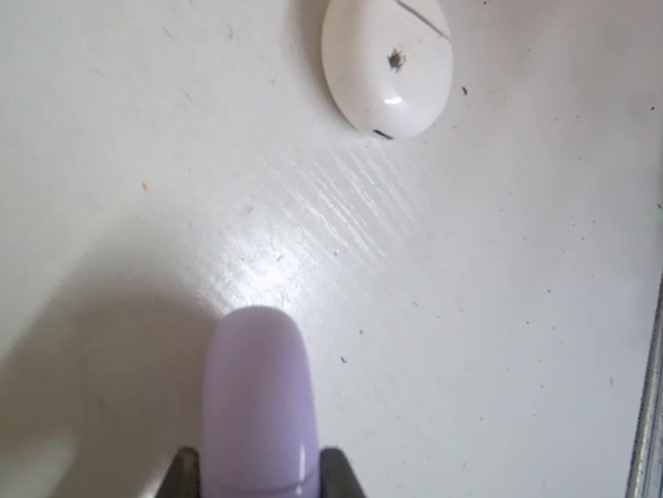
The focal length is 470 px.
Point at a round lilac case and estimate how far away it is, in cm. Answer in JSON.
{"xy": [260, 435], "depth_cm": 7.6}
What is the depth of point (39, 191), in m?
0.093
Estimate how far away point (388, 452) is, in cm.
15.0
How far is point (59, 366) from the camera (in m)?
0.094
